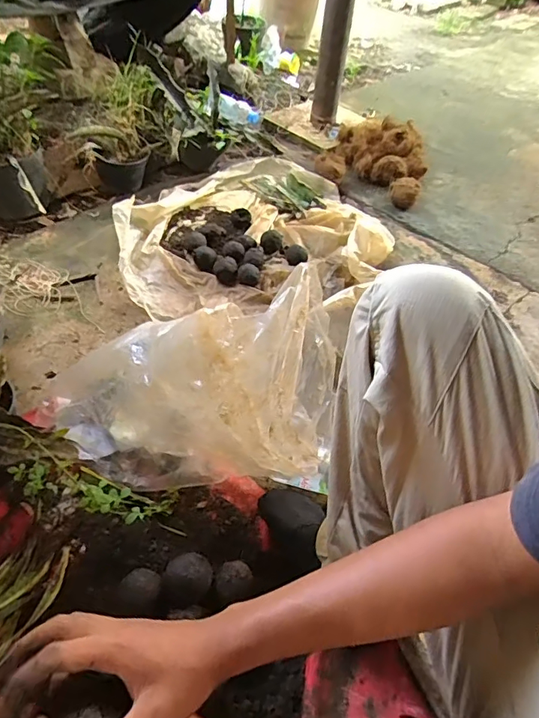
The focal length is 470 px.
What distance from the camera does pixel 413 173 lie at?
1370mm

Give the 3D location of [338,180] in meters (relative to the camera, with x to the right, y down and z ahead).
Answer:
(0.194, -0.503, 1.325)

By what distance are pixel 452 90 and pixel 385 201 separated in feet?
3.68

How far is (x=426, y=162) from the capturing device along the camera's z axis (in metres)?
1.44

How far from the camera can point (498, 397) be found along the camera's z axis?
39.7 cm

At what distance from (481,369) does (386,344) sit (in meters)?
0.08

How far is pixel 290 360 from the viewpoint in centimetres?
53.6

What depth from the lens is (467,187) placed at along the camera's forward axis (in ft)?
4.64

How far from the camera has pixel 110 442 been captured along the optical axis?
73.7cm

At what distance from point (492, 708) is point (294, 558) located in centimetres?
27.2

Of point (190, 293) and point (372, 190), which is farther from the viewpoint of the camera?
point (372, 190)

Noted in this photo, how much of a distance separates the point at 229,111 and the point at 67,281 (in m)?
0.99

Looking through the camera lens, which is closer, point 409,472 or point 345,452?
point 409,472

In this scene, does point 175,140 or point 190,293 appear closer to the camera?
point 190,293

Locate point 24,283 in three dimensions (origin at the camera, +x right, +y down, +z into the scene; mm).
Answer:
(-513, -158, 973)

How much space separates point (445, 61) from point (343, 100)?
867mm

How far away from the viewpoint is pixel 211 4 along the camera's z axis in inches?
77.55

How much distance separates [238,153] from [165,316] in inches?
30.92

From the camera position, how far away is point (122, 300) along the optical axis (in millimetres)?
976

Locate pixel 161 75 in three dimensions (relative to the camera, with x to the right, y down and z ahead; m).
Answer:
(-0.280, -0.733, 1.213)

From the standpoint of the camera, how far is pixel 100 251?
1.08 meters

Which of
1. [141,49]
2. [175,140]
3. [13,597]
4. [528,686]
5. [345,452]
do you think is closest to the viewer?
[528,686]

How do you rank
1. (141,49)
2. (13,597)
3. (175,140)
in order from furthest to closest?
(175,140)
(141,49)
(13,597)
